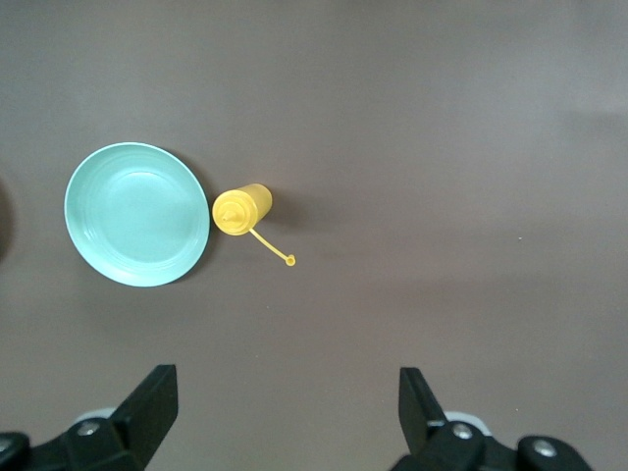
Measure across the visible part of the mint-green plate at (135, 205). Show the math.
True size ≈ 19.7 cm
Edges: (137, 143), (137, 286)
Size in pixels = 286 − 143 = 143 px
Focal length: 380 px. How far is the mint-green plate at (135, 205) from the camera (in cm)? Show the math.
Depth = focal length × true size ÷ size in pixels = 380 × 19.7 ÷ 143 = 52.3 cm
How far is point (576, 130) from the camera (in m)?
0.51
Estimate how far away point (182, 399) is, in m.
0.60
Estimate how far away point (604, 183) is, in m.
0.52
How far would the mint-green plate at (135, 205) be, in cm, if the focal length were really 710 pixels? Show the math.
Depth = focal length × true size ÷ size in pixels = 710 × 19.7 ÷ 143 = 97.8 cm
